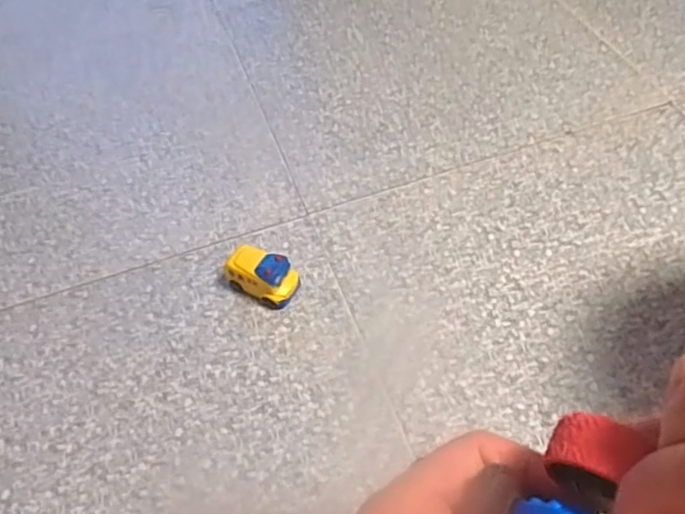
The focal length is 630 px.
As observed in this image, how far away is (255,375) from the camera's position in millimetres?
754

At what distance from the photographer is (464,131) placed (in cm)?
100.7

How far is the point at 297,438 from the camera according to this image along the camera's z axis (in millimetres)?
703

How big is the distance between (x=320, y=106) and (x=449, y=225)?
1.125 ft

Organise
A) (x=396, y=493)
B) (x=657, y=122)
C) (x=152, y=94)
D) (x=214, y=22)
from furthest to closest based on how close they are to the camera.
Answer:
1. (x=214, y=22)
2. (x=152, y=94)
3. (x=657, y=122)
4. (x=396, y=493)

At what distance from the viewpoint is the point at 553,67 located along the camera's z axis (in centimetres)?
110.3

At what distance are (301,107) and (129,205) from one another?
1.084ft

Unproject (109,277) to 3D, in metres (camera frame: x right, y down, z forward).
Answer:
(-0.322, 0.028, 0.877)

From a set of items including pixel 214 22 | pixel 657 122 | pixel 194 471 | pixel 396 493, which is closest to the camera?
pixel 396 493

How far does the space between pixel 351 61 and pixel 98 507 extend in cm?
83.5

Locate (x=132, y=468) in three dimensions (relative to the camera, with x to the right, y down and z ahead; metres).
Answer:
(-0.230, 0.231, 0.693)

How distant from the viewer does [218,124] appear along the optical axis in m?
1.072

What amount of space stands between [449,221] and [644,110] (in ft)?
1.317

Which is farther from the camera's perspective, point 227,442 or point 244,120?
point 244,120

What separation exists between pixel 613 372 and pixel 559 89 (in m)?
0.536

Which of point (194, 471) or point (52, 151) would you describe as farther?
point (52, 151)

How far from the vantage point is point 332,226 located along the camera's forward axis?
0.903 m

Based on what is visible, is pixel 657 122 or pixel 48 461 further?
pixel 657 122

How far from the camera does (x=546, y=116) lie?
102.4 centimetres

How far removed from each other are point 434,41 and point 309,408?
0.765 metres

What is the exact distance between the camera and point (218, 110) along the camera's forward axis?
1.097 m

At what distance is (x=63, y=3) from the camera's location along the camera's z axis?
1387mm

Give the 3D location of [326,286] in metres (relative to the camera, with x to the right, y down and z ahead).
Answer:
(-0.021, 0.039, 0.833)
